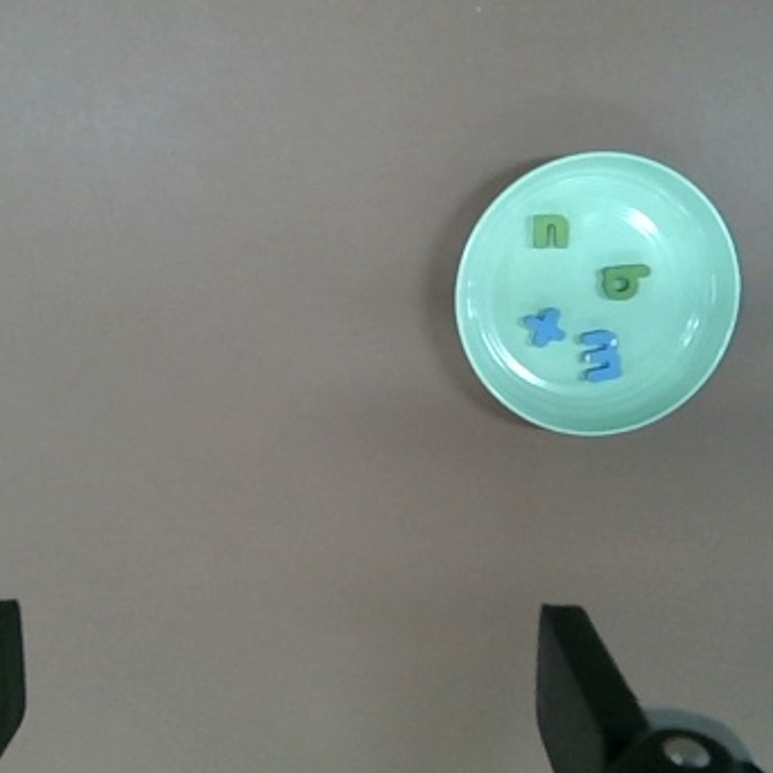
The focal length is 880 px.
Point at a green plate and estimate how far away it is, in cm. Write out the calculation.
Location: (595, 301)
Edge pixels: (457, 293), (740, 293)
Size in the image = 740 − 457 = 283 px
True size ≈ 19.9 cm
Distance from the camera = focal length × true size ÷ size in the image = 880 × 19.9 ÷ 283 = 61.9 cm
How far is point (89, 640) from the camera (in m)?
0.679
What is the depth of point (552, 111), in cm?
62.0
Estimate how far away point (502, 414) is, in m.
0.653
